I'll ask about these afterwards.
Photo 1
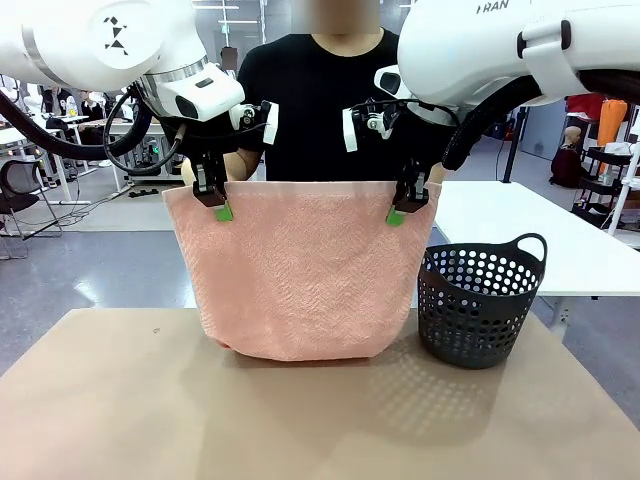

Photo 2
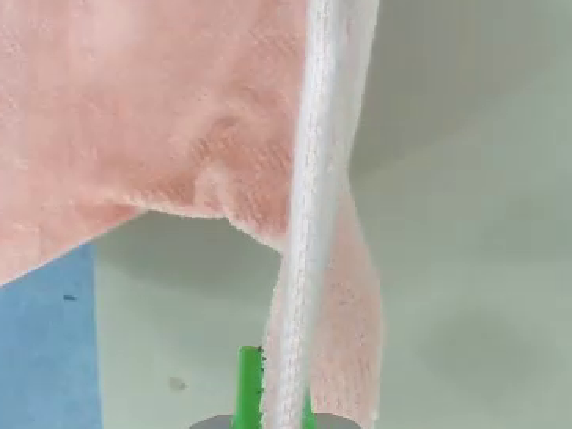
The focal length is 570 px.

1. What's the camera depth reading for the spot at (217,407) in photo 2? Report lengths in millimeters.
~589 millimeters.
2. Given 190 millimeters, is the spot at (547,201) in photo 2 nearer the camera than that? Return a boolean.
False
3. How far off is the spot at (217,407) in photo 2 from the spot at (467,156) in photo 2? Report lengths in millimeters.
~365 millimeters.
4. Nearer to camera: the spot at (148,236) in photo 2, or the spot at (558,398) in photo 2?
The spot at (558,398) in photo 2.
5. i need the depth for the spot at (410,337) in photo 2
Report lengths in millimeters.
~514 millimeters.
